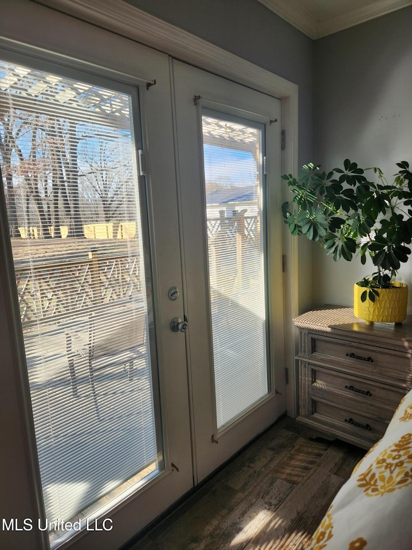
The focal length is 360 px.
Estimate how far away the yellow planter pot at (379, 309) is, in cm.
187.7
